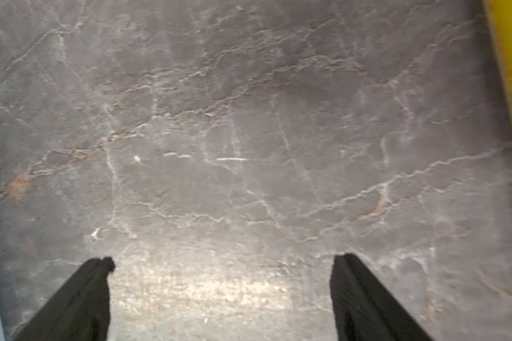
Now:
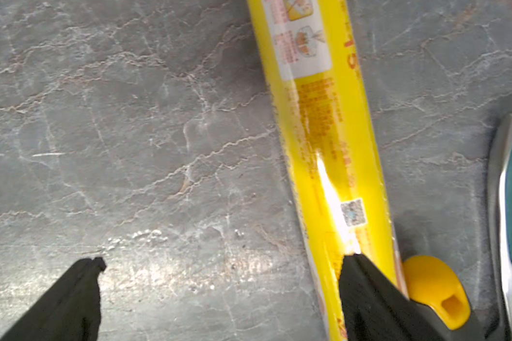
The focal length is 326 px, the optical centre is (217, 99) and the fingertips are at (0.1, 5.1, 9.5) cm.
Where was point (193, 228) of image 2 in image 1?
[389, 257]
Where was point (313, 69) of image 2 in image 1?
out of view
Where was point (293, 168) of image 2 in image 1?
out of view
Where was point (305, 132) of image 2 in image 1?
out of view
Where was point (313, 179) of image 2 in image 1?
out of view
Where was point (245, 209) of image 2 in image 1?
[456, 242]
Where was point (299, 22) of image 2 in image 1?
out of view
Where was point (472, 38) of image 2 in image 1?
out of view
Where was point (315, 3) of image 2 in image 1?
out of view
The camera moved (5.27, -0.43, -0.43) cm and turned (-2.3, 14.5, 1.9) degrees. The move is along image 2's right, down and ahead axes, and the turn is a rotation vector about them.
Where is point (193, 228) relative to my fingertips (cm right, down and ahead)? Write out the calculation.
Match in image 1: (389, 257)
Lens distortion: small
Corrected for the turn = (389, 257) rotated by (2.3, -14.5, -1.9) degrees = (296, 224)
Parallax in x = 296 - 193 = 103 px
Pixels from centre = 296 - 217 = 79 px
Depth = (focal length * move right - pixels from centre * move ahead) / parallax = (326 * 5.27 - 79 * (-0.43)) / 103 = (1718.02 - (-33.97)) / 103 = 1751.99 / 103 = 17.0 cm
Right of the camera ≈ -1.2 cm
Down from the camera ≈ 6.3 cm
Offset = (right, down, depth) - fingertips = (-1.2, 6.3, 17.0) - (0.1, 5.1, 9.5) = (-1.3, 1.2, 7.5) cm
Is that point where the fingertips would close? no
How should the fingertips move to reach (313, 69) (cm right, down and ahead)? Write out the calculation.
Match in image 1: out of view, so can't triangulate
Estimated depth ≈ 12.8 cm
Right of the camera = (x - centre x) * depth / focal length = (313 - 217) * 12.8 / 326 = 3.8 cm
Down from the camera = (y - centre y) * depth / focal length = (69 - 99) * 12.8 / 326 = -1.2 cm
Offset = (right, down, depth) - fingertips = (3.8, -1.2, 12.8) - (0.1, 5.1, 9.5) = (3.7, -6.3, 3.3) cm
Is that point where the fingertips would close? no
